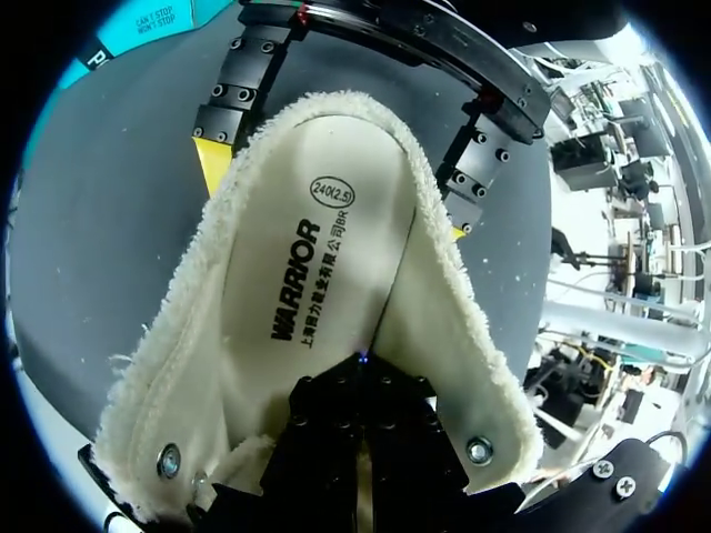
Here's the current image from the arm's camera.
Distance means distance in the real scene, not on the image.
The distance of pixel 274,83 from pixel 167,217 is about 3.9 in.
From where the picture was taken, pixel 167,217 is about 3.5 in away.
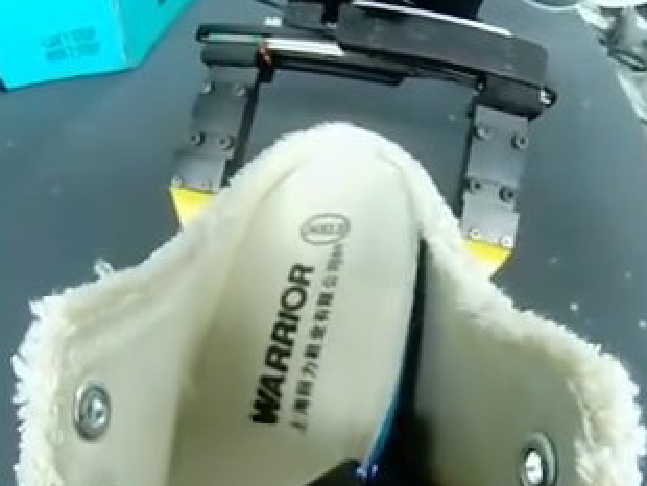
The distance of pixel 86,61 from pixel 357,436 is about 11.8 in.
From where the picture was taken, pixel 593,76 is about 12.5 in away.
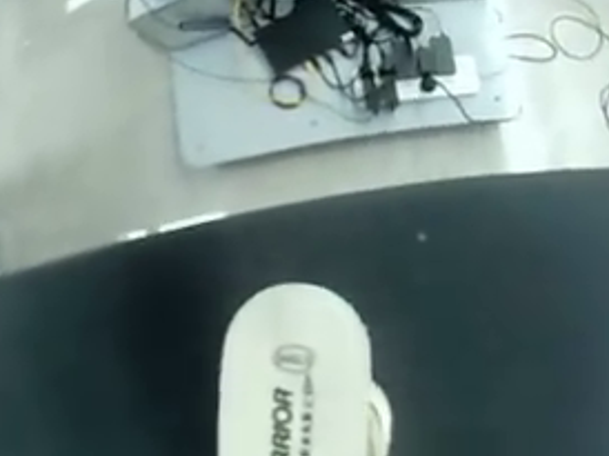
The distance of pixel 198,105 from pixel 312,377 is about 40.5 in.
From where the picture was taken, pixel 338,239 is about 15.0 in away.
